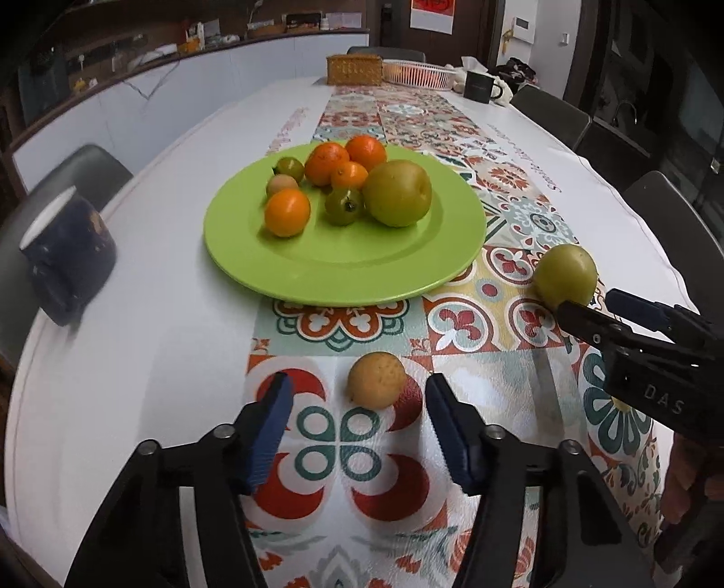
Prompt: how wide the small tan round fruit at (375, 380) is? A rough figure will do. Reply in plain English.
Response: Something like 1 inch.

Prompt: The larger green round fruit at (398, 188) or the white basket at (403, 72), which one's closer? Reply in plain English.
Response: Going with the larger green round fruit.

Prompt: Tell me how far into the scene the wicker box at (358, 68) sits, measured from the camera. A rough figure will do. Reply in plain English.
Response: 22 inches.

